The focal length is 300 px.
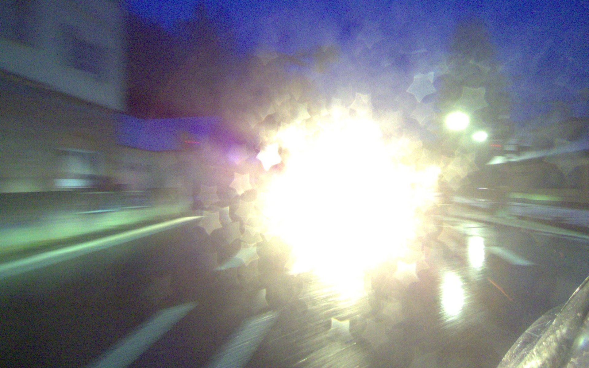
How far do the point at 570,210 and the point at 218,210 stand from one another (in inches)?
798

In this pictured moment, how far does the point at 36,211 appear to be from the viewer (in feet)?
19.9

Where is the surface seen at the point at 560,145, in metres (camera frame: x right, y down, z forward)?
(20.55, -2.58, 23.16)

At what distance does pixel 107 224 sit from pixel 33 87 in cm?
457

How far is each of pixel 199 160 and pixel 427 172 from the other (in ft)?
204

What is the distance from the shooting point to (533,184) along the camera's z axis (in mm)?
27508

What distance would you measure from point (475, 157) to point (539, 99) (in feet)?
113

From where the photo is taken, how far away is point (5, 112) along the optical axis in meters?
7.96

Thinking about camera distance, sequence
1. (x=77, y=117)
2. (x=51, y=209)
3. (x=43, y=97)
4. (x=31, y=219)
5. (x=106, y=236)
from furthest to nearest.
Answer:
(x=77, y=117)
(x=43, y=97)
(x=106, y=236)
(x=51, y=209)
(x=31, y=219)

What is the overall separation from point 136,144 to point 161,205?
50.2ft

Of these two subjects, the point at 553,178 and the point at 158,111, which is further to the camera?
the point at 158,111

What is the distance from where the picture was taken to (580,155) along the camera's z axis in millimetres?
21674

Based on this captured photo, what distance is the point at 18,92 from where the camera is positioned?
327 inches

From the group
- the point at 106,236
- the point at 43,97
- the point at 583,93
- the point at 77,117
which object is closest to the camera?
the point at 106,236

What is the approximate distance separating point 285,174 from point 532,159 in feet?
107

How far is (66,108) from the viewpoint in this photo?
392 inches

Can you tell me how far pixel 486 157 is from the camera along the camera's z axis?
143ft

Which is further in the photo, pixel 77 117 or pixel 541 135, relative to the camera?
pixel 541 135

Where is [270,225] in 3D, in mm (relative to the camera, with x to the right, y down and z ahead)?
(-599, 1295, 9184)

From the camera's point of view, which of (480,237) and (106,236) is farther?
(480,237)

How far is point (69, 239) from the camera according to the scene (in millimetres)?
6475

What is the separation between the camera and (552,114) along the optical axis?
25466mm

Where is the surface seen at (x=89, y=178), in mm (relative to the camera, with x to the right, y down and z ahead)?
(-7807, -77, 11807)
